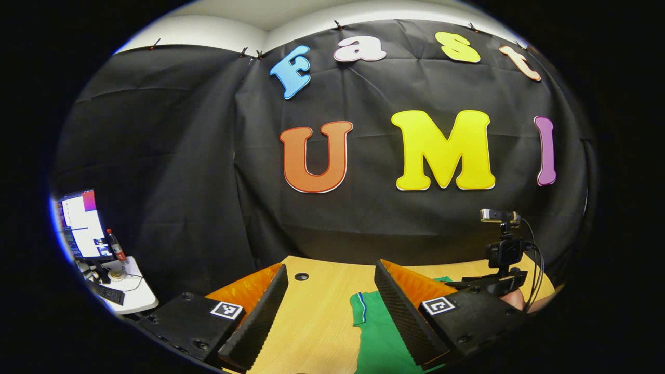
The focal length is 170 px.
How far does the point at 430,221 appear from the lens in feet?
1.499

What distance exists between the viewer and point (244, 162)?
608 millimetres

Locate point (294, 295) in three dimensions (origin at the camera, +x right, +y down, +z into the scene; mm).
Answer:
(-122, 392, 431)

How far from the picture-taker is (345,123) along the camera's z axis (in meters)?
0.490

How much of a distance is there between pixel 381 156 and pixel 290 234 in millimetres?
468

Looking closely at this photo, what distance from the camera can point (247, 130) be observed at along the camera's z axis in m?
0.575

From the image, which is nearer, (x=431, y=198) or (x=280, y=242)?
(x=431, y=198)

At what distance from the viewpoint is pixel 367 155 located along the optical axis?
49.2 cm

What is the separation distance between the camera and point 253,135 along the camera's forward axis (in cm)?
57.5

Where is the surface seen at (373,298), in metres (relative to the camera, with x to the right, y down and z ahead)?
(0.126, 0.377, 0.391)

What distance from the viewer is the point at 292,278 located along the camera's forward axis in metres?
0.522

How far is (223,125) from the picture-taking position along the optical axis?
1.786 ft

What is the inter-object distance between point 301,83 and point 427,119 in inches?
18.13

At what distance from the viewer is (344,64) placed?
44.0 cm

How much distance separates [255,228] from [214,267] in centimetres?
29.0

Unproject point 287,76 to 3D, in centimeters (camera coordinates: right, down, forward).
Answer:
(-17.5, -50.5, 49.1)

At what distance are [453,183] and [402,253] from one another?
319 millimetres

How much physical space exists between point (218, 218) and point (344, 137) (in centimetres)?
59.3

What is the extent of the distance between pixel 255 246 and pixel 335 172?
55.5 cm

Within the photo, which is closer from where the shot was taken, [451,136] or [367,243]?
[451,136]
